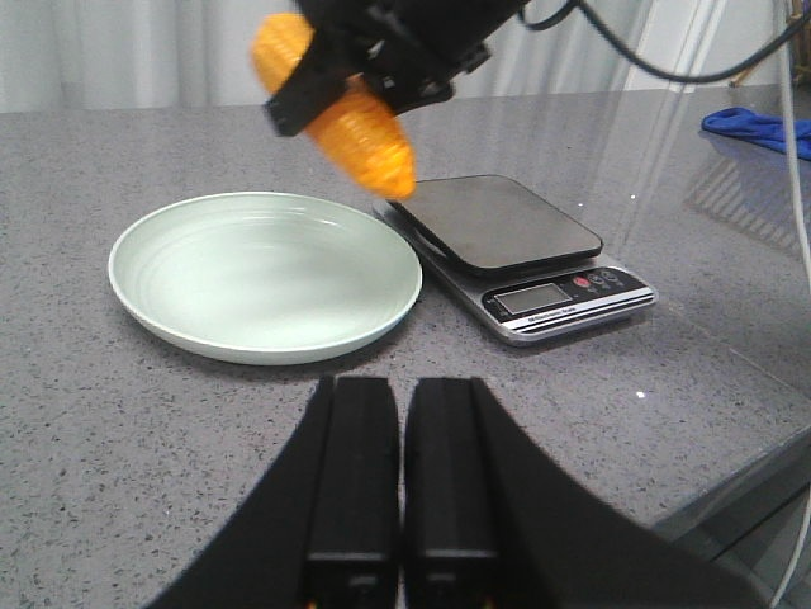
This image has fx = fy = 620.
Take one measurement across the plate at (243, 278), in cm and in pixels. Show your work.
True size ≈ 18.8 cm
Opposite edges: (109, 279), (421, 279)
Size in pixels = 421 - 109 = 312 px
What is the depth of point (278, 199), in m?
0.49
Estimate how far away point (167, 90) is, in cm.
70.3
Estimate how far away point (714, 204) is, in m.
0.69
